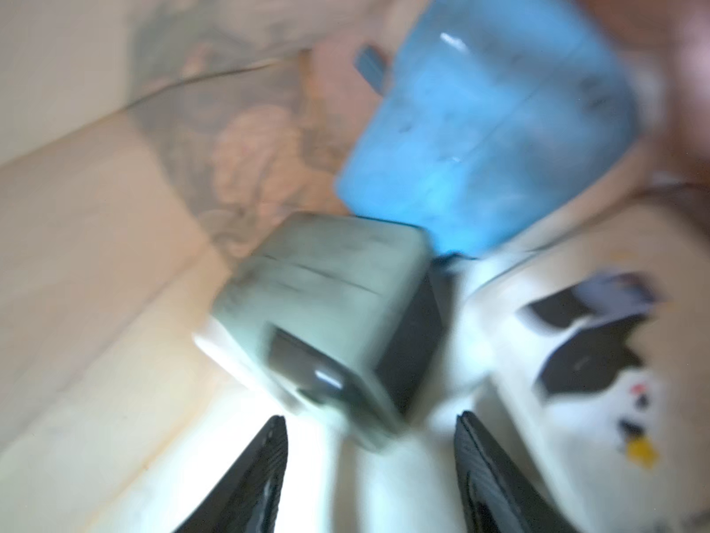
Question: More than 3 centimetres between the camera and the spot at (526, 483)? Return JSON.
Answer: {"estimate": true}

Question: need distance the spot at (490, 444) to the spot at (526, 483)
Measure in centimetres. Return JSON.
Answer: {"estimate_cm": 1.3}

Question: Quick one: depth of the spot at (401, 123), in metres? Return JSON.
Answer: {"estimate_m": 0.101}

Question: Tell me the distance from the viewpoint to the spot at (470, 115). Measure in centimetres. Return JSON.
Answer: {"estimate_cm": 9.0}

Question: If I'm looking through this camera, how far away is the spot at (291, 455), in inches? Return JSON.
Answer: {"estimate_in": 3.4}

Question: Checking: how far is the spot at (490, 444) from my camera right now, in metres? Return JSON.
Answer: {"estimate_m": 0.073}

